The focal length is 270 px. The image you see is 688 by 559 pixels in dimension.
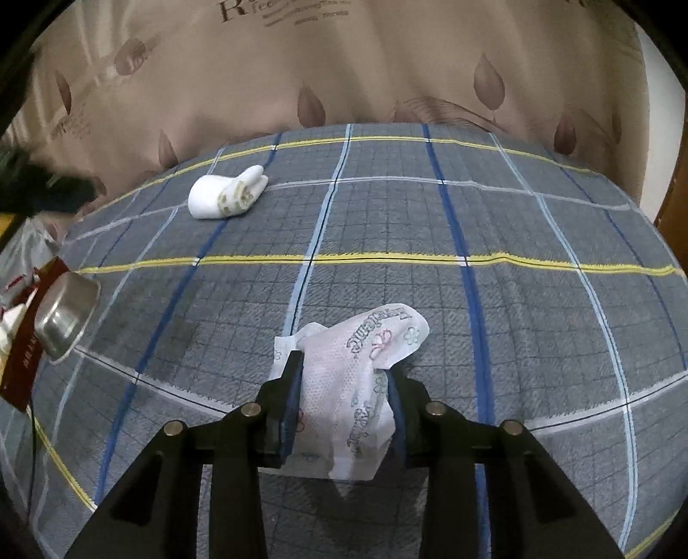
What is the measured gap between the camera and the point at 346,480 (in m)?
0.090

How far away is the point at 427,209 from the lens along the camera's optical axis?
19.9 centimetres

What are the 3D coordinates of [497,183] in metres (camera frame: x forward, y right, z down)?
(0.220, 0.157, -0.110)

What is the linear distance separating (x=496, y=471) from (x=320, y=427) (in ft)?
0.223

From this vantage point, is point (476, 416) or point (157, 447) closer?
point (157, 447)

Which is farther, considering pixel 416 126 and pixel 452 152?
pixel 416 126

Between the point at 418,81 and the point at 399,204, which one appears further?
the point at 418,81

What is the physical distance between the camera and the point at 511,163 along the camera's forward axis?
9.79 inches

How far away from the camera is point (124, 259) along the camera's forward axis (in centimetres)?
23.6

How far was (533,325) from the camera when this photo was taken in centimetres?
12.1

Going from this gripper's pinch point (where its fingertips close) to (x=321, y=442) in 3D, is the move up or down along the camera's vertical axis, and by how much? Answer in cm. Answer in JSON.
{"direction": "down", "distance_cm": 2.5}

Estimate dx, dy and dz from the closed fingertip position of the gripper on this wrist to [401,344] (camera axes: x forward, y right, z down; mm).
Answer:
(-21, 23, -14)

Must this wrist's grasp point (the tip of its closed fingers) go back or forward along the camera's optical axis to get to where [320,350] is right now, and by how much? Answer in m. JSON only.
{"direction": "back", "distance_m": 0.020}

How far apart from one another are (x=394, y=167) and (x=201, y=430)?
27.1 cm

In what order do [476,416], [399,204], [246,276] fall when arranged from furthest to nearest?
[399,204]
[246,276]
[476,416]

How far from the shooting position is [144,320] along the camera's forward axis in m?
0.166

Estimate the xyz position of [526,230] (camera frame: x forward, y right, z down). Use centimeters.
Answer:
(17.3, 14.8, -4.9)

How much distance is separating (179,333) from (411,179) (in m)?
0.237

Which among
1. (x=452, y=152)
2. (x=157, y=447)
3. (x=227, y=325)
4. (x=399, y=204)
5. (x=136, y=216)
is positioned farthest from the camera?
(x=136, y=216)

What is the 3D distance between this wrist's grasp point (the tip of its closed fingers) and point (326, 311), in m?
0.034

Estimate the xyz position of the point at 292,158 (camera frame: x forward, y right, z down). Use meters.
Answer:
(0.299, -0.063, -0.167)

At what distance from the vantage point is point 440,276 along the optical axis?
0.504ft

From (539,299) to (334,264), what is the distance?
13.6 cm

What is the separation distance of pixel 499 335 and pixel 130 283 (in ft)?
1.008

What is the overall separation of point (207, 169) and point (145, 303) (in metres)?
0.258

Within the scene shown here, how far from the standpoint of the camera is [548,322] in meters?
0.121

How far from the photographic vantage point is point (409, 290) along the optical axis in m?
0.151
